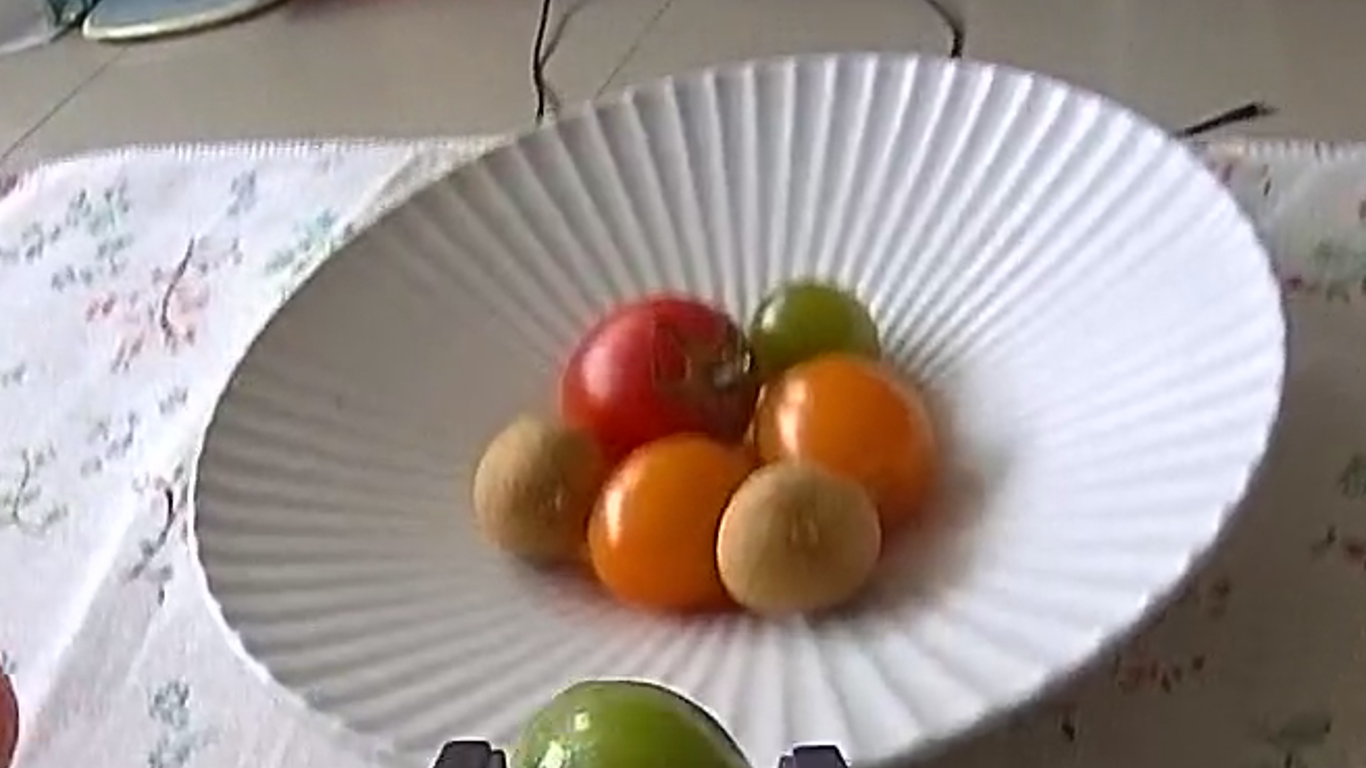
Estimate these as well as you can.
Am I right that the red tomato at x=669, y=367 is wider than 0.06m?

Nope

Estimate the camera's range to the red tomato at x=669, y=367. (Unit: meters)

0.286

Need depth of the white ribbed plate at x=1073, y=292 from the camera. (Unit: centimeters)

29.6

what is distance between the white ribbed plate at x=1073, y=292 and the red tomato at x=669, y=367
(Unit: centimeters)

8.2

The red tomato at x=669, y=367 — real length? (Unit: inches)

1.5

